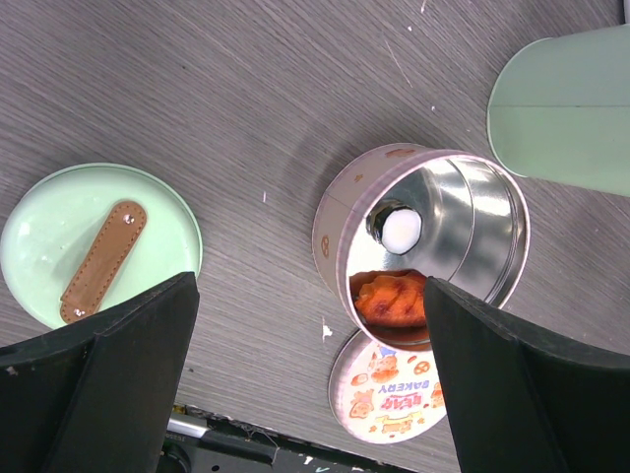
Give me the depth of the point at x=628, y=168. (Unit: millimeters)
approx. 215 millimeters
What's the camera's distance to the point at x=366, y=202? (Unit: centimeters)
approx. 21.9 centimeters
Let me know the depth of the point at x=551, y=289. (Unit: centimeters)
approx. 37.6 centimeters
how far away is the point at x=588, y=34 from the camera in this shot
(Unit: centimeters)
approx. 24.9 centimeters
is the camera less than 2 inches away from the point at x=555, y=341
no
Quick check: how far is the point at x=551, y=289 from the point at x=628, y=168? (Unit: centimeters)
approx. 19.2 centimeters
